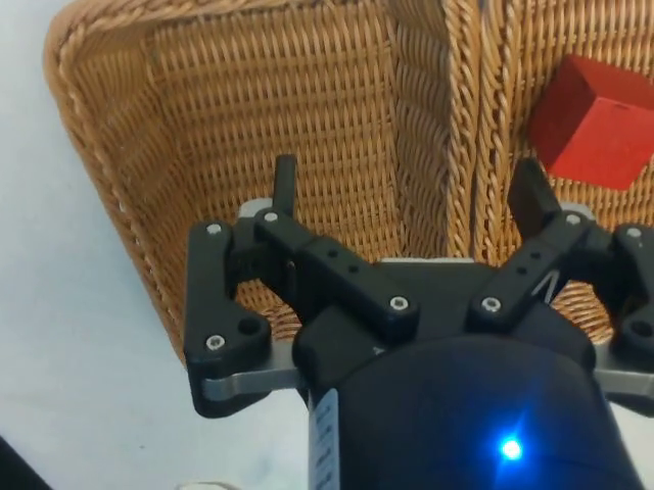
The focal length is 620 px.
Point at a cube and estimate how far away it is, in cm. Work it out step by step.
Position in the image: (593, 123)
Edge pixels: (580, 181), (609, 65)
Size in the image = √((609 - 580)² + (181 - 65)²) = 120 px
Actual size ≈ 6.5 cm
Distance from the camera = focal length · actual size / size in the image = 620 · 6.5 / 120 = 33.6 cm
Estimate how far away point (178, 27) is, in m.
0.32
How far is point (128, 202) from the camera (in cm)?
33.6
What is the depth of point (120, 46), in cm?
30.4
